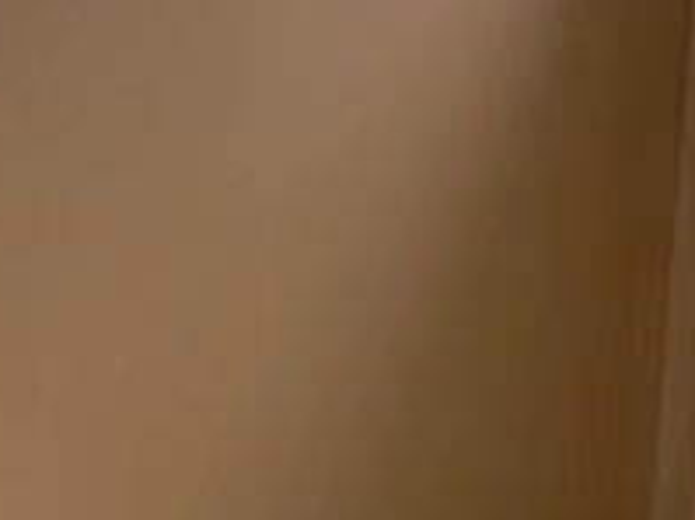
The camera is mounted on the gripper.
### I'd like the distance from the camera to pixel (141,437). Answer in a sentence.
Looking through the camera, pixel (141,437) is about 28.8in away.

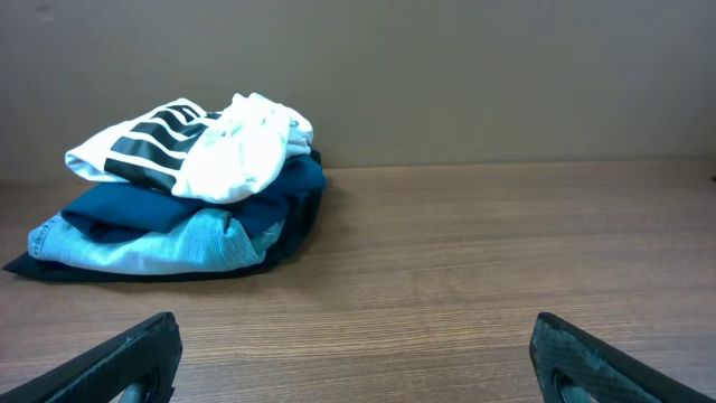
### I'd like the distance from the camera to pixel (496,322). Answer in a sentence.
Looking through the camera, pixel (496,322) is about 12.8in away.

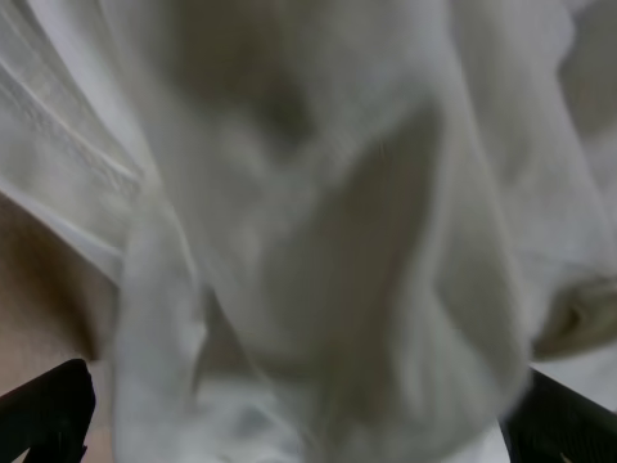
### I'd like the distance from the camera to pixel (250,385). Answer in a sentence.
Looking through the camera, pixel (250,385) is about 4.0in away.

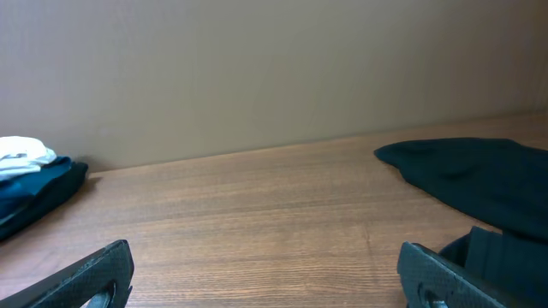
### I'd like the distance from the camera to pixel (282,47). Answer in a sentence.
Looking through the camera, pixel (282,47) is about 21.1in away.

